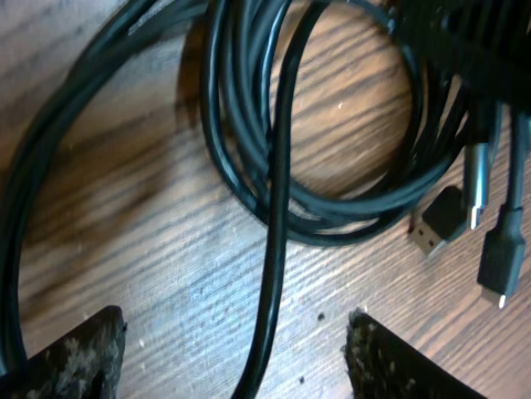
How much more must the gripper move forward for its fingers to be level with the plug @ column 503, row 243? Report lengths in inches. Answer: The plug @ column 503, row 243 is 1.5in ahead.
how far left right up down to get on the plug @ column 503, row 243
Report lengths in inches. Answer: About 3.8in right and 0.1in up.
